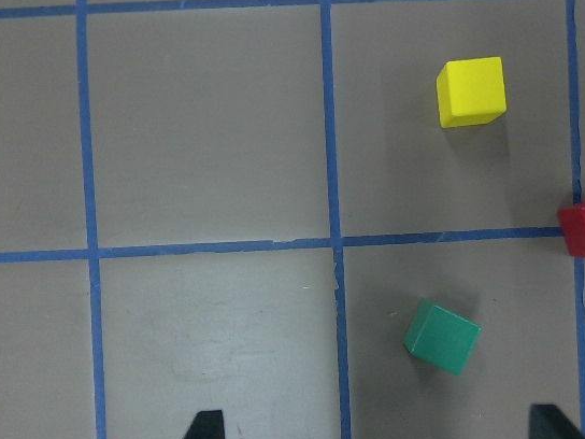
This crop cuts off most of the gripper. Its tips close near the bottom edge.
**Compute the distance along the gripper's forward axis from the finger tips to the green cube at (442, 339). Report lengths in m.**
0.279

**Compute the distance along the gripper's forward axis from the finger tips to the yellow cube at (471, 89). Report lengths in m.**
0.304

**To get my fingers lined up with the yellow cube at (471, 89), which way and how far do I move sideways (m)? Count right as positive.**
0.107

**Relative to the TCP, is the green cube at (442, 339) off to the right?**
Yes.

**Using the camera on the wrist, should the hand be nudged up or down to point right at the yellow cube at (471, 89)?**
up

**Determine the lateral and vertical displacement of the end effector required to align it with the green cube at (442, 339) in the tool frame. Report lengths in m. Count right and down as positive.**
(0.082, 0.063)

